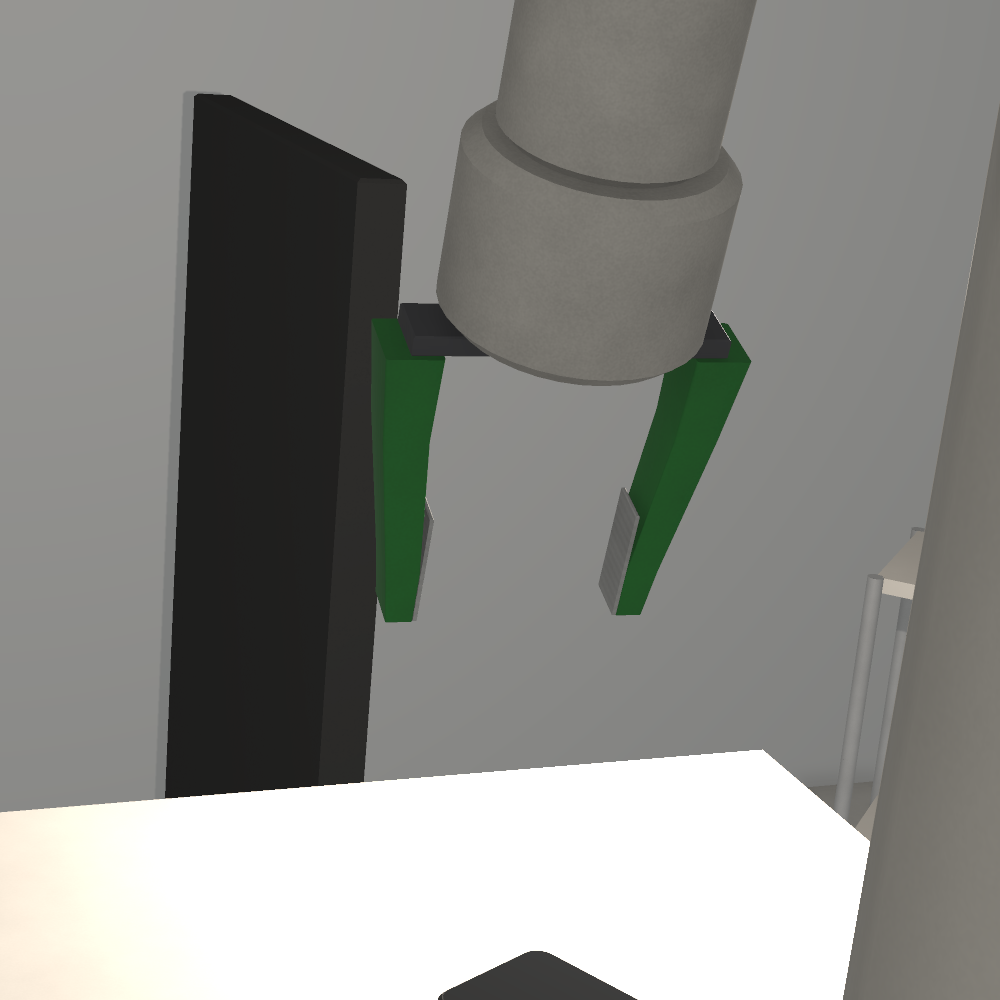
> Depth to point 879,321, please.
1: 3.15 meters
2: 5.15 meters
1
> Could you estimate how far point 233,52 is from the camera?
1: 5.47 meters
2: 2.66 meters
2
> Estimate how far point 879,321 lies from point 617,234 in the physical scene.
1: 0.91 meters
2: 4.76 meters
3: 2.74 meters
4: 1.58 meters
3
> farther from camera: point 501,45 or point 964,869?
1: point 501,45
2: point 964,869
1
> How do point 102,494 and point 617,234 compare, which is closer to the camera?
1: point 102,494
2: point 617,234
2
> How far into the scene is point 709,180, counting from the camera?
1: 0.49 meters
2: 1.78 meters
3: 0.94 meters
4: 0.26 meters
1
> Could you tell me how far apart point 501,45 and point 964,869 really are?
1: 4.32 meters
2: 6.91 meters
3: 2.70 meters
3
